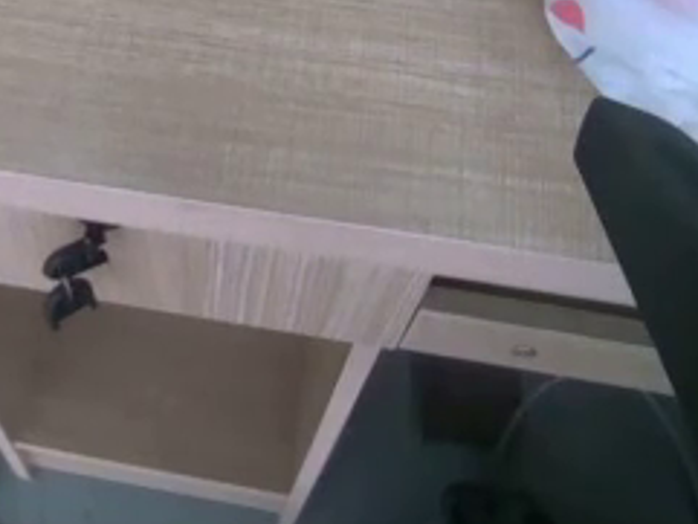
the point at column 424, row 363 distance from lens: 111.4 cm
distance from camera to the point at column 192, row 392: 92.5 cm
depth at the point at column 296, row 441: 88.5 cm
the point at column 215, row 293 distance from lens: 46.3 cm
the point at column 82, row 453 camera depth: 88.1 cm
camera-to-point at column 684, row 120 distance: 39.3 cm
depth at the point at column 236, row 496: 95.1 cm
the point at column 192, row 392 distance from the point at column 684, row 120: 62.6 cm
